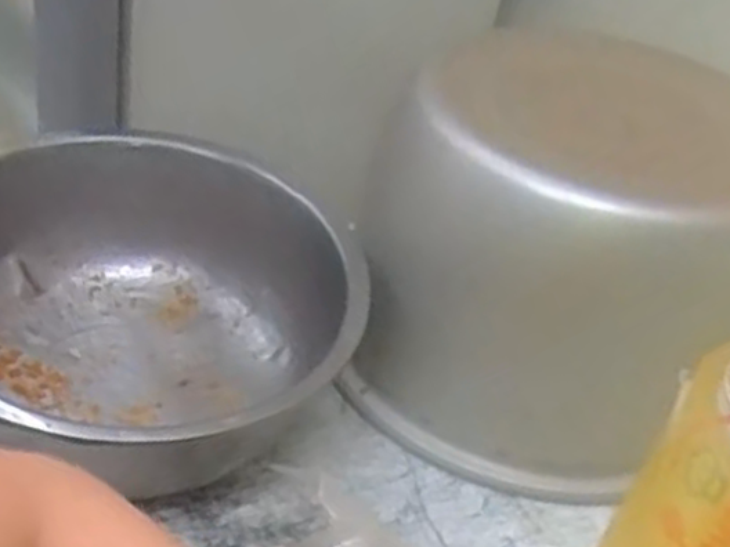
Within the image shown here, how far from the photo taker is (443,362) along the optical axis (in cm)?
78.2

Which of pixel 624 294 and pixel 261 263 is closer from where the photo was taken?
pixel 624 294

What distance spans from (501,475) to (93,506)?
19.00 inches

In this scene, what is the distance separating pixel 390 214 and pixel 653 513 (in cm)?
36.4

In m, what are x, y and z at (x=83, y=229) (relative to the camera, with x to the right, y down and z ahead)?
(-0.240, -0.038, 0.838)

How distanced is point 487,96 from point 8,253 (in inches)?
15.71

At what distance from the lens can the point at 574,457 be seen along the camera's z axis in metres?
0.768

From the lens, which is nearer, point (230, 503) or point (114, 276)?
point (230, 503)

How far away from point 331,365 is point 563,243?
0.596 ft

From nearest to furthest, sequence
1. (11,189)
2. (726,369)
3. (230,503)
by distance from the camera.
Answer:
1. (726,369)
2. (230,503)
3. (11,189)

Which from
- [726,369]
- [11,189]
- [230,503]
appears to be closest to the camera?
[726,369]

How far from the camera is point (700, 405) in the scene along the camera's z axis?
15.82 inches

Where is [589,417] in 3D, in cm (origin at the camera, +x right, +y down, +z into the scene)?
(16.0, 10.7, 76.0)

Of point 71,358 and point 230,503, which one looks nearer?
point 230,503

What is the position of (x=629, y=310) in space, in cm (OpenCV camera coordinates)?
(17.7, 2.8, 73.0)

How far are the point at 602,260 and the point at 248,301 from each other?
0.290 m

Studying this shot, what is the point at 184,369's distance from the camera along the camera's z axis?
81.6cm

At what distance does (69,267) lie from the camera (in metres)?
0.839

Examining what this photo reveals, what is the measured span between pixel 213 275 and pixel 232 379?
0.103m

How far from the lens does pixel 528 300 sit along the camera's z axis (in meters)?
0.745

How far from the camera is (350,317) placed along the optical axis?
26.90 inches

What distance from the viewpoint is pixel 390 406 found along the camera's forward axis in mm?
807

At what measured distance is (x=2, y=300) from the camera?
2.629ft
